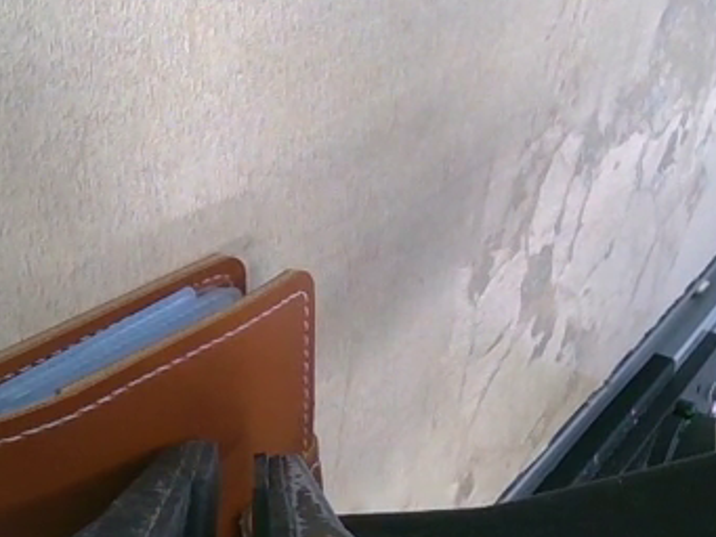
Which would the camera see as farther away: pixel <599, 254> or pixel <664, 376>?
I'd go with pixel <664, 376>.

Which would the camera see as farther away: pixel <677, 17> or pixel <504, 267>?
I'd go with pixel <677, 17>.

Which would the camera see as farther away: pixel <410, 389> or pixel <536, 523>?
I'd go with pixel <410, 389>.

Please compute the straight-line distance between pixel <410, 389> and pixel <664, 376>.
Approximately 261 millimeters.

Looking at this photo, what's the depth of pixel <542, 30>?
The depth is 270 millimeters.

